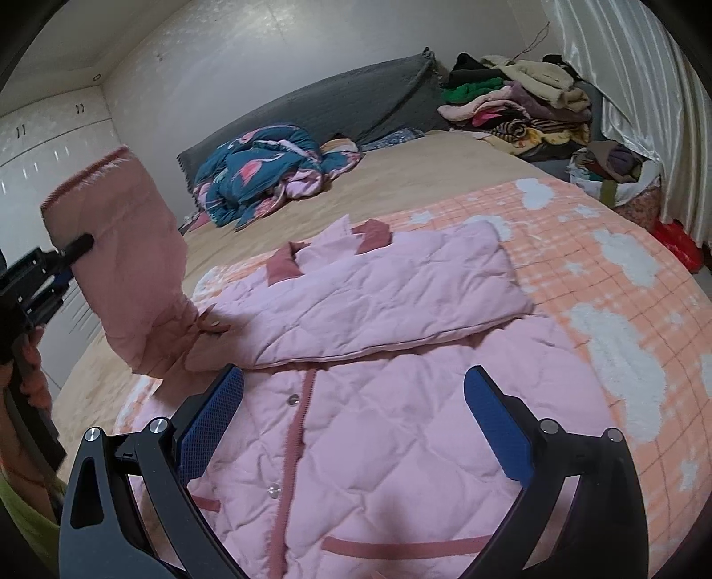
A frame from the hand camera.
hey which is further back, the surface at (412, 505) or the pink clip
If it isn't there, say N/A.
N/A
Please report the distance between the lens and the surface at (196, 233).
about 151 cm
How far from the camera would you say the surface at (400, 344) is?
about 26 cm
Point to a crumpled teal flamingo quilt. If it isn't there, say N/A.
(267, 174)
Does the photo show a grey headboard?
yep
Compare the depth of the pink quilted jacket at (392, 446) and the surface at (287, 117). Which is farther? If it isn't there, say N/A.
the surface at (287, 117)
